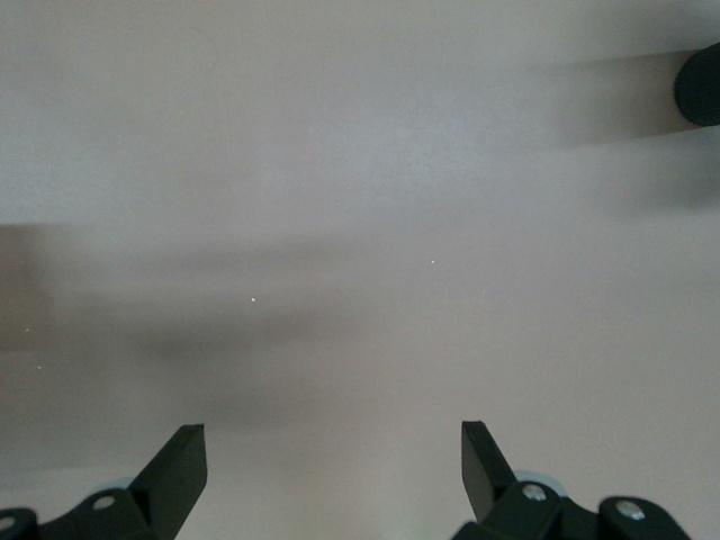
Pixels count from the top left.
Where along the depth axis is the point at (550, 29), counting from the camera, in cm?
52.7 cm

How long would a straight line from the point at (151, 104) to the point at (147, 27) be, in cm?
8.8 cm

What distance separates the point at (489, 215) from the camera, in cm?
56.9 cm

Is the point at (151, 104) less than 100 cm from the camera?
Yes

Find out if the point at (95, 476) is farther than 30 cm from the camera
Yes

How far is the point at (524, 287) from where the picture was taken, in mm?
588 mm

